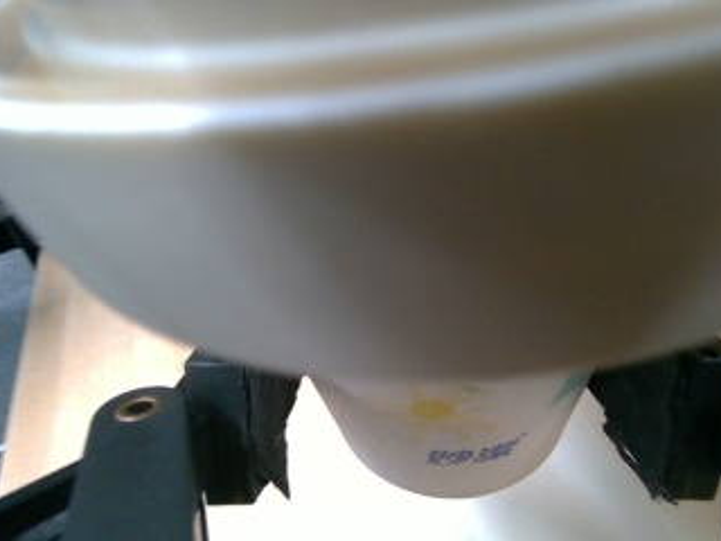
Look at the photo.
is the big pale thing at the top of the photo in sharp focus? no, it's blurry, with soft edges and smeared highlights.
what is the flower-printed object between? it's between the two black gripper jaws.
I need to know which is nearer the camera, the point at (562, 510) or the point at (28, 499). point at (28, 499)
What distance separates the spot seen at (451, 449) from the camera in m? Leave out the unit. 0.078
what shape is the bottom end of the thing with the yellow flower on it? it's rounded, like a smooth u-shaped curve.
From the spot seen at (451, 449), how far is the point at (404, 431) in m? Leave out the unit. 0.008
